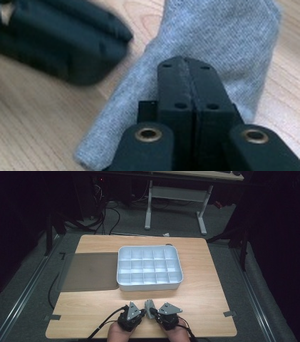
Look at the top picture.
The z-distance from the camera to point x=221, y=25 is 9.0 cm.
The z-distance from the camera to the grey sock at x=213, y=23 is 8.9 cm.
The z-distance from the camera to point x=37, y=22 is 9.5 cm.
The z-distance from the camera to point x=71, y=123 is 13.1 cm.
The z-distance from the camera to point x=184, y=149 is 7.4 cm.
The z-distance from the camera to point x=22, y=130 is 13.0 cm.
